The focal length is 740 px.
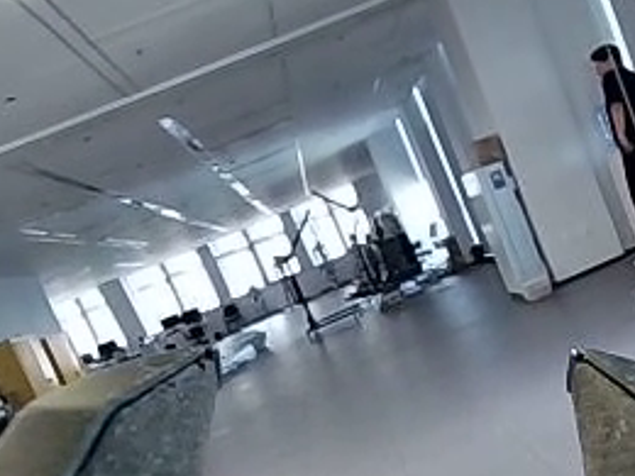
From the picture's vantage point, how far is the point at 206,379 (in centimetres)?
9.7

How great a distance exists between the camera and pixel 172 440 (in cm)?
8.5

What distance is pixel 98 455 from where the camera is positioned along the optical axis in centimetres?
6.8

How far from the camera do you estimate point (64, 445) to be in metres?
0.067

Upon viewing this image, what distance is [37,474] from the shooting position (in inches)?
2.53
